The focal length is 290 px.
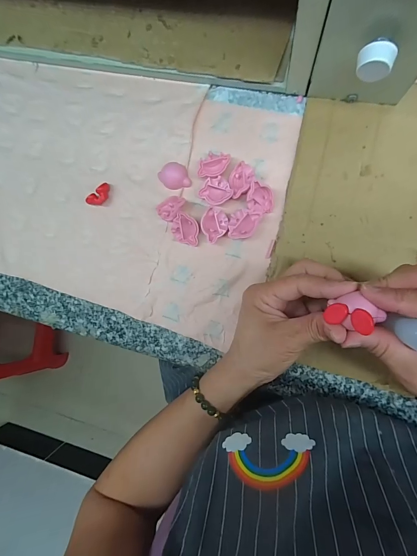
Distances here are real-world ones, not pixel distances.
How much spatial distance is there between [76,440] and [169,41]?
4.528 ft

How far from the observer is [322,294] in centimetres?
21.3

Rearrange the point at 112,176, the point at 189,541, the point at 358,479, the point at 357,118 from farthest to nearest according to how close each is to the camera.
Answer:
the point at 112,176
the point at 357,118
the point at 358,479
the point at 189,541

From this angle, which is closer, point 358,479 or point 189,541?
point 189,541

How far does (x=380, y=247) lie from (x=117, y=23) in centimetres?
36.9

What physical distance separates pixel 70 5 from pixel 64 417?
1338 mm

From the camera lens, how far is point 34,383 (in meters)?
1.174

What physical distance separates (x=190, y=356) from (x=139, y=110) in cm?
28.2

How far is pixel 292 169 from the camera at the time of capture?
0.962 ft

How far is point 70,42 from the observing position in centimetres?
32.8

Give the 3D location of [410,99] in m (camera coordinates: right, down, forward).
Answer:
(0.193, -0.170, 0.273)

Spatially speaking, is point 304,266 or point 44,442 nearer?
point 304,266

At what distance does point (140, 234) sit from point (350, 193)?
223 mm

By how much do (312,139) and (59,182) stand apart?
0.937 ft

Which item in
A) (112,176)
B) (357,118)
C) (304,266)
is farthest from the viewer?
(112,176)

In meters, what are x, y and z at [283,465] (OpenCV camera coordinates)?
(0.052, 0.131, 0.200)

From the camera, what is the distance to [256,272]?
30.2 cm

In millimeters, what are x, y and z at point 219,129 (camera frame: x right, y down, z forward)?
(12, -162, 311)

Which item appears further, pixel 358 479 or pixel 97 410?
pixel 97 410

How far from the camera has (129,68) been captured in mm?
315

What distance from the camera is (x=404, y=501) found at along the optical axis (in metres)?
0.178

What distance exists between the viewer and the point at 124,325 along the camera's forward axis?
32.9 cm

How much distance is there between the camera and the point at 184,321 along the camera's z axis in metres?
0.314
